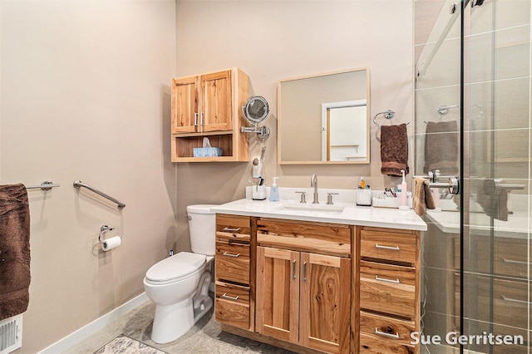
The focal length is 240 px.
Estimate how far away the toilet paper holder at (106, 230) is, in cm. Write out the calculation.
Edge pixels: (112, 227), (98, 241)
True span: about 14.1 cm
Apparent span = sqrt((112 - 98)^2 + (241 - 227)^2) = 20 px
Distance = focal length * true span / apparent span = 240 * 14.1 / 20 = 169.2 cm
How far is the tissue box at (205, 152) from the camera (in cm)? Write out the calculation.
Edge pixels: (192, 152), (222, 151)
True span: about 26.5 cm
Apparent span = sqrt((222 - 192)^2 + (152 - 151)^2) = 30 px
Distance = focal length * true span / apparent span = 240 * 26.5 / 30 = 212.0 cm
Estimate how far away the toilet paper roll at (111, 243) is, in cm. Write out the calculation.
Edge pixels: (101, 246), (121, 240)
True span: about 14.8 cm
Apparent span = sqrt((121 - 101)^2 + (246 - 240)^2) = 21 px
Distance = focal length * true span / apparent span = 240 * 14.8 / 21 = 169.1 cm
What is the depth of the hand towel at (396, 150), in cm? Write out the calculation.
Edge pixels: (393, 125), (395, 176)
True span: about 34.9 cm
Apparent span = sqrt((395 - 393)^2 + (176 - 125)^2) = 51 px
Distance = focal length * true span / apparent span = 240 * 34.9 / 51 = 164.2 cm
